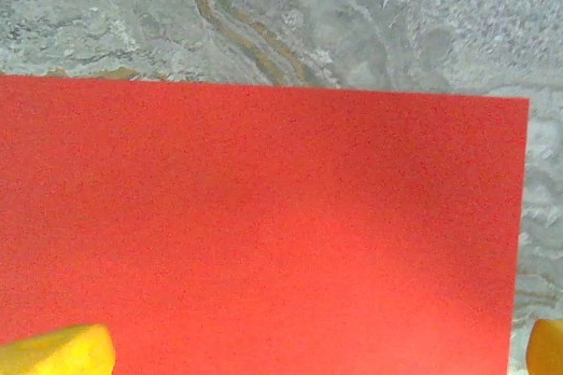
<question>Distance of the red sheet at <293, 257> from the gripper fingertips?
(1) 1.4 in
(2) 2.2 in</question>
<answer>(2) 2.2 in</answer>
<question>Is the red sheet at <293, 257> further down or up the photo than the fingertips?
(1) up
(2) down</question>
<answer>(1) up</answer>
